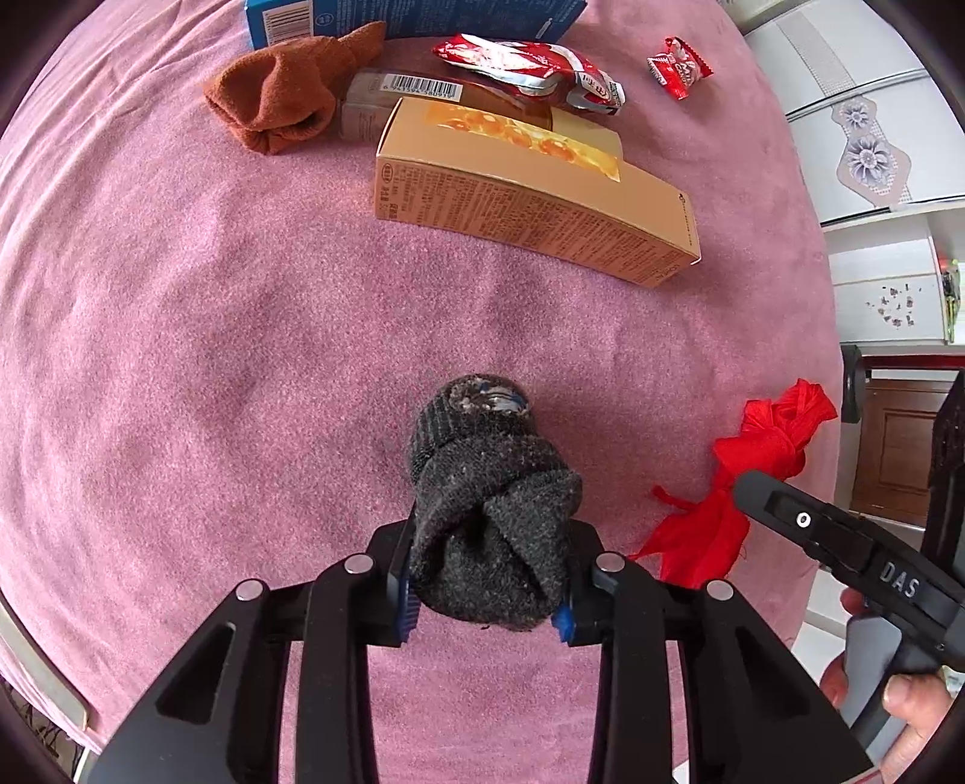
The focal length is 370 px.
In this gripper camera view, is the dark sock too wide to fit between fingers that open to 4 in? No.
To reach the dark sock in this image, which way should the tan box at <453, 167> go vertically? Down.
